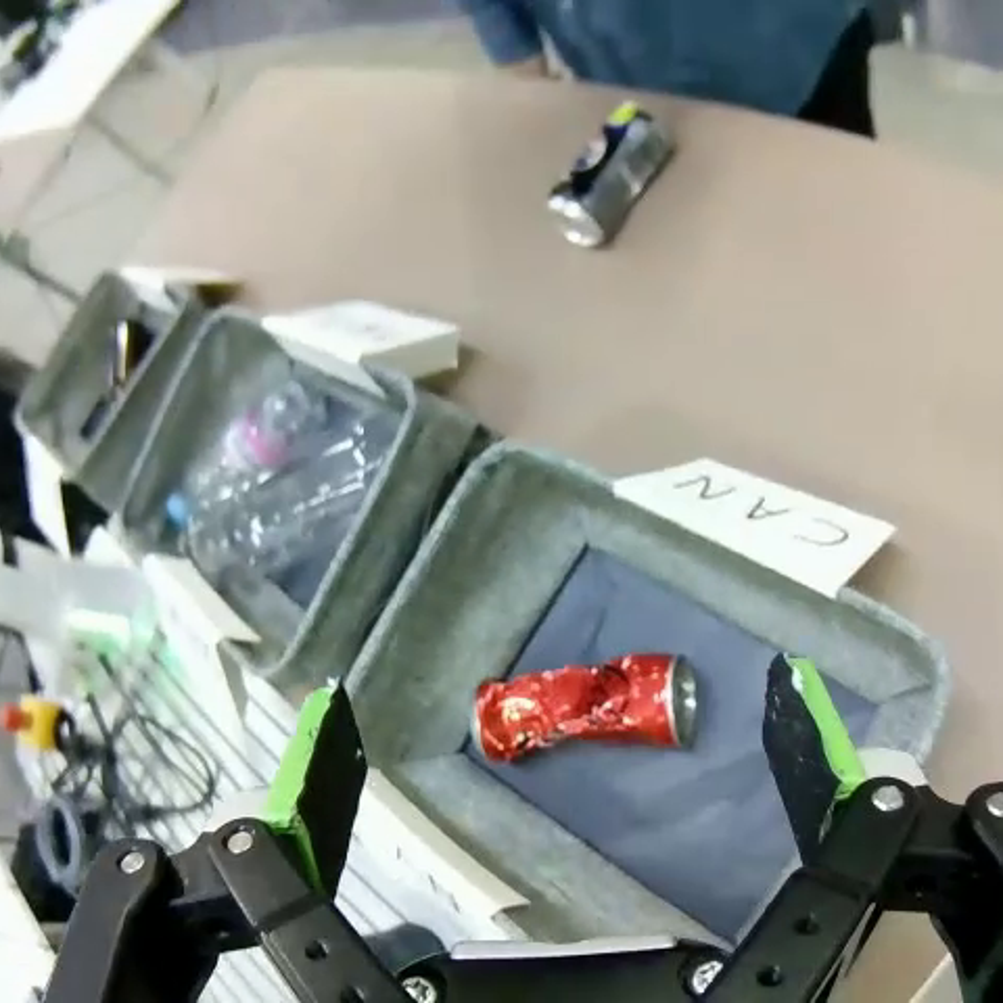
(1) 2 cm of clearance, enough for the red can @ (584, 709)? Return JSON.
Solution: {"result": false}
(2) what length is the red can @ (584, 709)
I need it in cm. Return JSON.
Solution: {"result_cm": 12.8}
